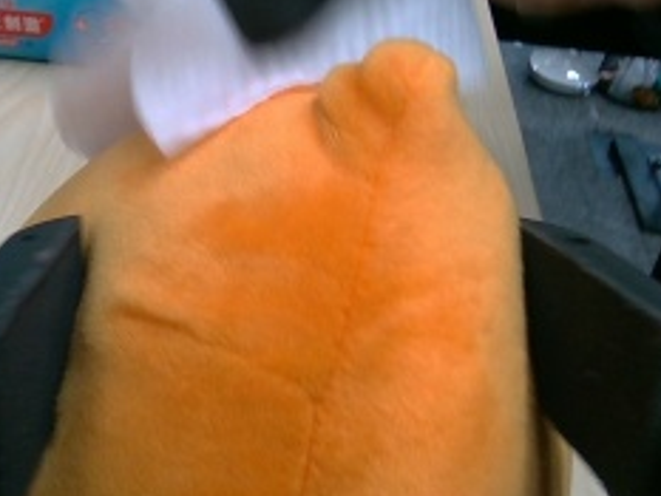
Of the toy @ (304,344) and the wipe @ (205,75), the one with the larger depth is the wipe.
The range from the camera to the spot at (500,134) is 12.4 in.
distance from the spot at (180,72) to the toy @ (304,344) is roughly 2.3 in
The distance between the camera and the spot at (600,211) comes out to 52.4 in.
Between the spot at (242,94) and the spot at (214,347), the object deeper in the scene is the spot at (242,94).
